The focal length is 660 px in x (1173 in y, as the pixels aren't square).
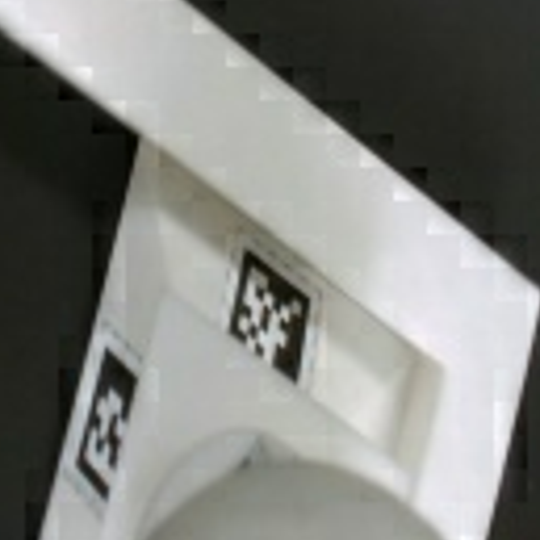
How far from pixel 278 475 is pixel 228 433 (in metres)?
0.05

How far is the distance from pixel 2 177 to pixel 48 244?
1.6 centimetres

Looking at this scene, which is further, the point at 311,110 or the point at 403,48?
the point at 403,48

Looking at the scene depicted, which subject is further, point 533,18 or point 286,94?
point 533,18

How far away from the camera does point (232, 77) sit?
0.16 metres

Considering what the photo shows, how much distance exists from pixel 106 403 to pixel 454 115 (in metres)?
0.11

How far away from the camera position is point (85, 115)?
18.6 centimetres

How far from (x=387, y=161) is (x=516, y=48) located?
4.4cm

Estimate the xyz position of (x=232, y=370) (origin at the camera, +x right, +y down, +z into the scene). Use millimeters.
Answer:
(-7, 11, 127)

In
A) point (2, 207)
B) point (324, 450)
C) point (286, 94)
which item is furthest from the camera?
point (2, 207)

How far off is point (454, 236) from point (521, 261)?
0.147 feet

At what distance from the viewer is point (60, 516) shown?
174mm

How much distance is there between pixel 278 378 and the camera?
0.13 m

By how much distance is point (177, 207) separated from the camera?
0.17 m

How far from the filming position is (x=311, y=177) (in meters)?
0.16

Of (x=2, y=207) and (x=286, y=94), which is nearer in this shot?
(x=286, y=94)

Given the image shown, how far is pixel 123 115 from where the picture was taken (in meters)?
0.16

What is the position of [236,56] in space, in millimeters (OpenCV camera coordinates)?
(-8, -29, 159)

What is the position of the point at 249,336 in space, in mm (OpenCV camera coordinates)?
(-5, 10, 173)

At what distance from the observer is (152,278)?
172mm

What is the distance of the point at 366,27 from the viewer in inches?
7.67

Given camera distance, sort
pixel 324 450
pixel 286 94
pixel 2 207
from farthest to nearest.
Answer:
pixel 2 207 → pixel 286 94 → pixel 324 450
